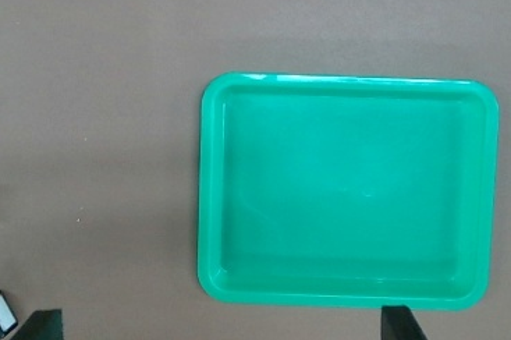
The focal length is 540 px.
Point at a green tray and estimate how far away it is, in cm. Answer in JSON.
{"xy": [346, 187], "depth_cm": 63.3}
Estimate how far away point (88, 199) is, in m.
0.641
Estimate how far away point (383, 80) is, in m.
0.607
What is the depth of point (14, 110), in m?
0.636
